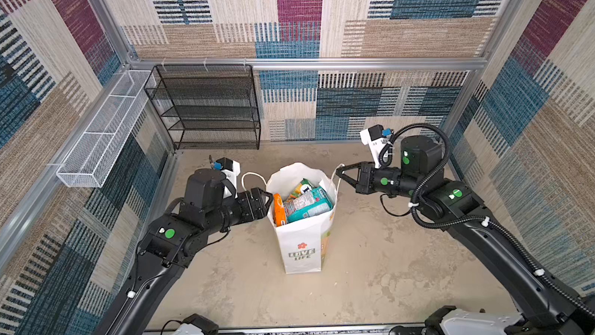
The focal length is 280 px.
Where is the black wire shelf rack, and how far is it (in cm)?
(201, 106), 112.4 cm
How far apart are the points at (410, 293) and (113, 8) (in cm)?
121.8
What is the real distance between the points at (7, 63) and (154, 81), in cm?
41.1
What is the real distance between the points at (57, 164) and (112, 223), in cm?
28.0
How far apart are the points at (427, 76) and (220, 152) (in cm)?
87.7
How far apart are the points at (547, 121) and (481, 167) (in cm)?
31.0
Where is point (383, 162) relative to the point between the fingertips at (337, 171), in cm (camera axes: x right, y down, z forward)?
8.5, -1.8, -8.2
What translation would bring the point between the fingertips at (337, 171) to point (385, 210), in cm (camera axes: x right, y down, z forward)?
9.6, 8.6, -6.6
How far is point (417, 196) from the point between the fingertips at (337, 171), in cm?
21.2
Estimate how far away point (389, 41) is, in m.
0.944
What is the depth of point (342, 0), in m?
0.840
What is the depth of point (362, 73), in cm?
104.6
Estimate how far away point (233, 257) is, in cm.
91.2
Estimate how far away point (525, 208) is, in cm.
83.3
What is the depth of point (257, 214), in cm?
60.5
